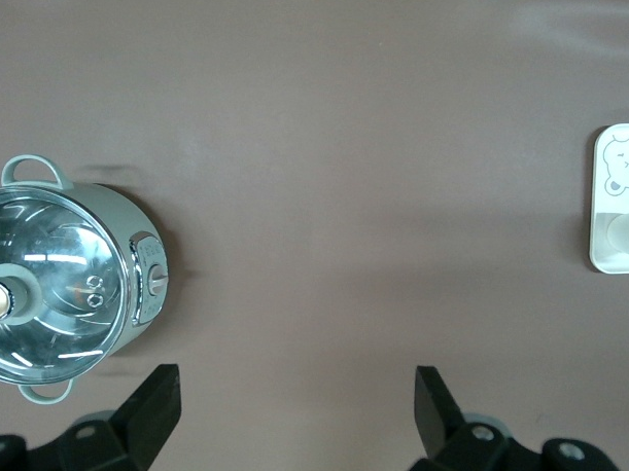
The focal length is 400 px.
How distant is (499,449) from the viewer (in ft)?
0.318

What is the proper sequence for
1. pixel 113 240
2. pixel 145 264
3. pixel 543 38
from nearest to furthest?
pixel 113 240
pixel 145 264
pixel 543 38

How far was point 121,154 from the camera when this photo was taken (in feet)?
1.933

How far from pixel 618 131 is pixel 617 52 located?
0.364 feet

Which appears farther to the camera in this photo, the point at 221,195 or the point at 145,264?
the point at 221,195

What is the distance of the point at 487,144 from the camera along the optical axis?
1.901 feet

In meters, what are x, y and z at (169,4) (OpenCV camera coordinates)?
(-0.205, -0.327, 0.564)

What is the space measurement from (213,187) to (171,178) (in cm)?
6.4

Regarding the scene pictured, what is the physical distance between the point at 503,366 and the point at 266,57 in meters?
0.592

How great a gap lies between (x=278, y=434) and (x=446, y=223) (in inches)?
16.70

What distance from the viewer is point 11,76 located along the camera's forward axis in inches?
22.77

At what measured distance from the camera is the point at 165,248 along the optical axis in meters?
0.604

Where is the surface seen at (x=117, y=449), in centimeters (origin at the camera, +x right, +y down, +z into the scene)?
(-4.8, 5.3, 9.8)

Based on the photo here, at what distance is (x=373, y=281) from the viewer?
1.984 feet

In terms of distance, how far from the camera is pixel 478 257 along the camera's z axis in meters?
0.599

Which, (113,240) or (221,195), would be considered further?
(221,195)

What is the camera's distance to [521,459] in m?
0.100

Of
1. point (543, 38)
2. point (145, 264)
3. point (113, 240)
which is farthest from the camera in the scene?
point (543, 38)

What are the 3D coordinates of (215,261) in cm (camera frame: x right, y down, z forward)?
(-14.9, 4.0, 60.6)

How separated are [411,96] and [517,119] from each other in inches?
6.30

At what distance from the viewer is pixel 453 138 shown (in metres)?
0.579

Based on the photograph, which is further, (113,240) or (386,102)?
(386,102)

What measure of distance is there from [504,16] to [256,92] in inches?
14.57
